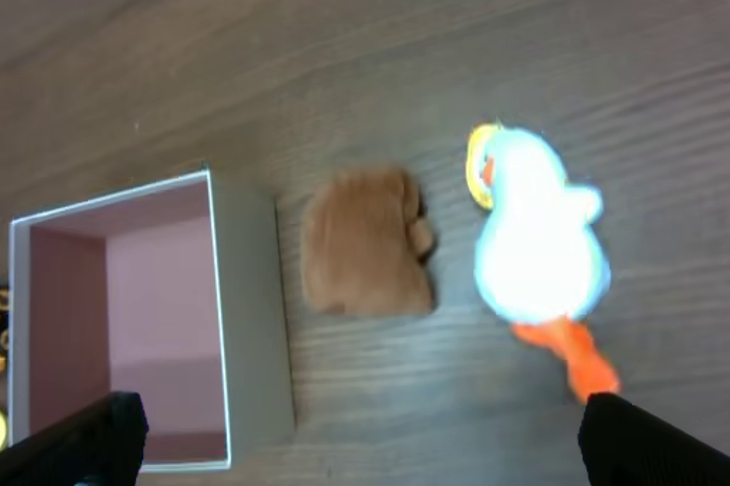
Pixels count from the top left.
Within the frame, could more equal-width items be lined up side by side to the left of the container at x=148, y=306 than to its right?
no
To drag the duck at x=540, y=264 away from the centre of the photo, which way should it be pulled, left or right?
right
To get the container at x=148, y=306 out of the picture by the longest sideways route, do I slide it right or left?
right
